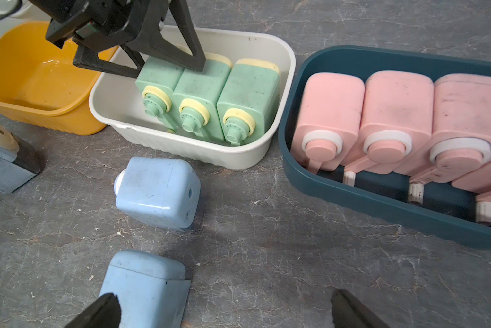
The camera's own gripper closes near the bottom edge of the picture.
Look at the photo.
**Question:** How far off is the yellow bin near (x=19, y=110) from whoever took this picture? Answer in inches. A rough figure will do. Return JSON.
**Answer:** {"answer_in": 12}

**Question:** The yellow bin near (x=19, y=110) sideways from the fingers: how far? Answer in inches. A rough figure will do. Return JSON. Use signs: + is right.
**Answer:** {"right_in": -11}

